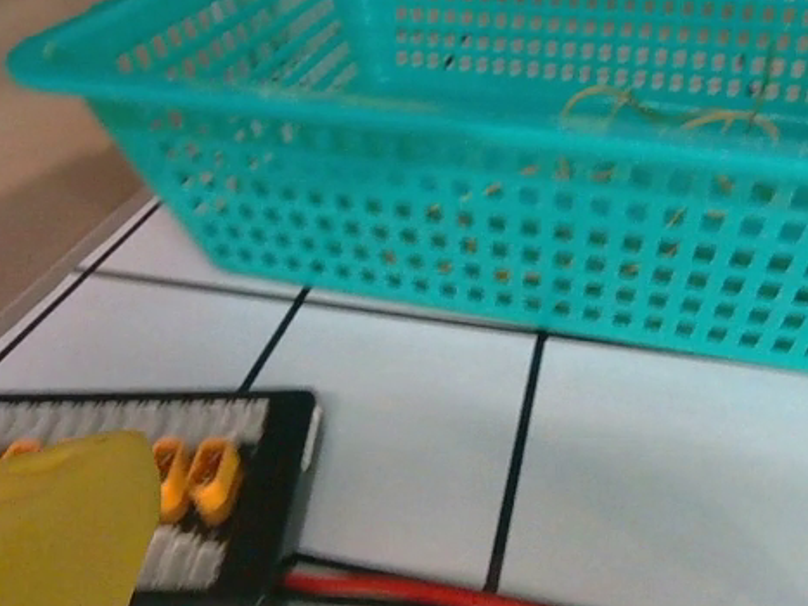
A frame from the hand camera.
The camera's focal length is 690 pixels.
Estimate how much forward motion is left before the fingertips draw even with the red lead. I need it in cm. The red lead is 5 cm ahead.
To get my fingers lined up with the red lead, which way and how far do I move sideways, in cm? Probably 2 cm left.
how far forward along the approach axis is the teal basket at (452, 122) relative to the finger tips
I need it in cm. Estimated 10 cm.
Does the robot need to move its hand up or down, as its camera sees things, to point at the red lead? Direction: down.
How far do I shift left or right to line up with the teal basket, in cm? 1 cm left, more or less.
